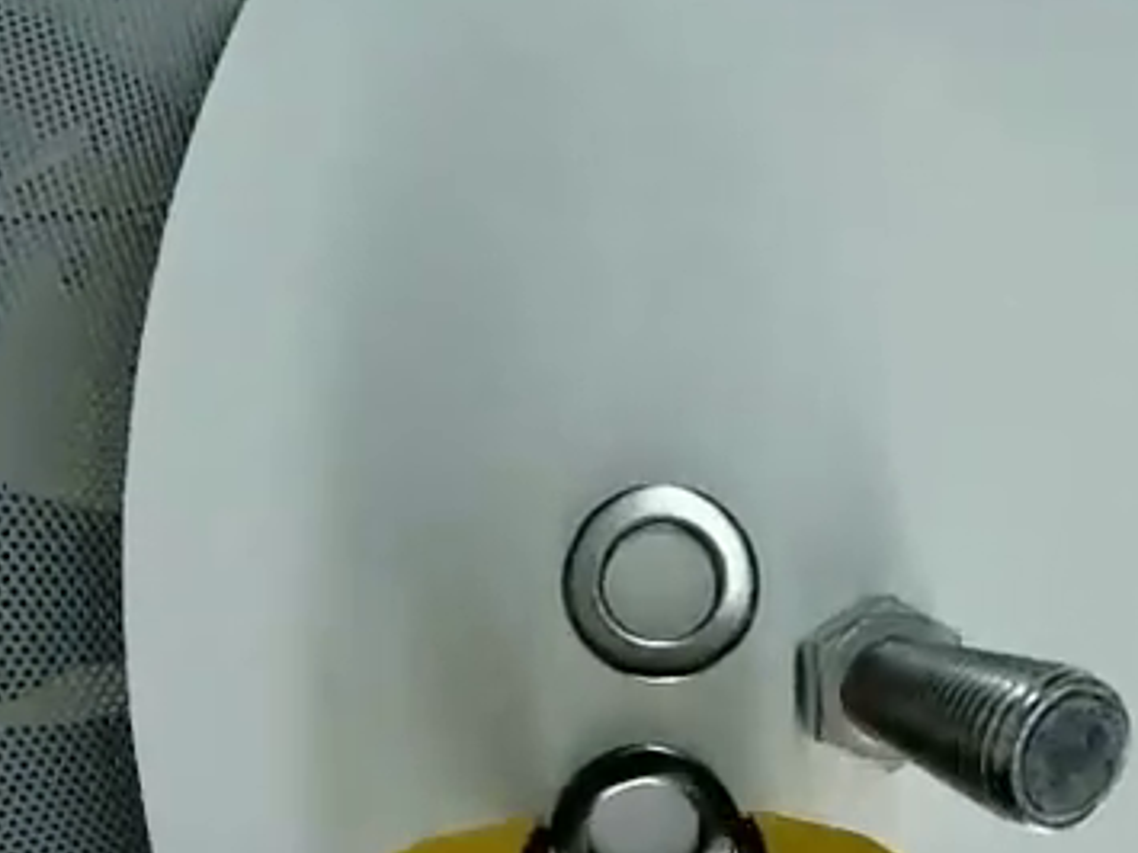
For a two-finger grasp, how wide is the washer @ (652,655)? Answer: I'd say 37mm.
From where this photo was taken, how far away is the washer @ (652,655)? Answer: That's 127mm.
